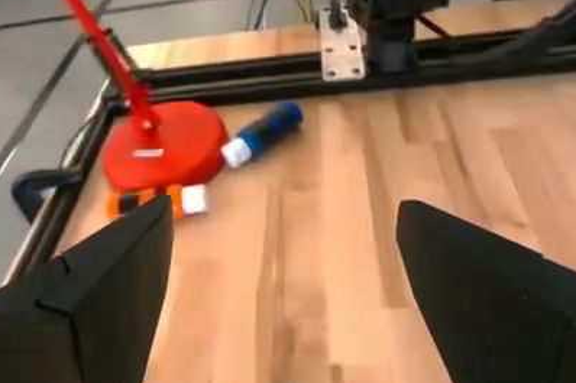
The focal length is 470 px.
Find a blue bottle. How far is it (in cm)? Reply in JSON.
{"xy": [264, 133], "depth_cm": 50.9}
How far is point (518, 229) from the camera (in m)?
0.395
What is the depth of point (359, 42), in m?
0.607
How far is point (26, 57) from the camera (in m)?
2.650
